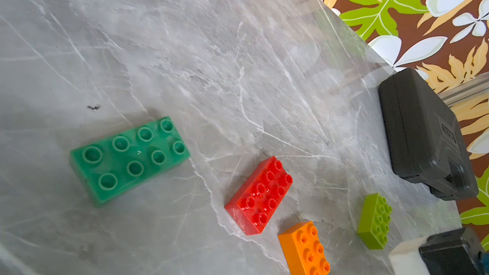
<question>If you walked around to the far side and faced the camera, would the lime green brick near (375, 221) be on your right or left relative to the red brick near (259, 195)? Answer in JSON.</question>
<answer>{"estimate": "left"}</answer>
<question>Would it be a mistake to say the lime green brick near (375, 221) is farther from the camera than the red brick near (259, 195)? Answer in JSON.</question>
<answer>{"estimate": "no"}</answer>
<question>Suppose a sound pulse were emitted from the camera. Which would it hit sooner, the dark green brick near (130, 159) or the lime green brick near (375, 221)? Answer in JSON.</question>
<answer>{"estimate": "the dark green brick"}</answer>
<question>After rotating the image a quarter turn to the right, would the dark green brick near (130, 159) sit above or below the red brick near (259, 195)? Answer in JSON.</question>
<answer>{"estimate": "above"}</answer>
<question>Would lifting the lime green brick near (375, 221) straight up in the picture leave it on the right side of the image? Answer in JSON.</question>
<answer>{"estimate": "yes"}</answer>
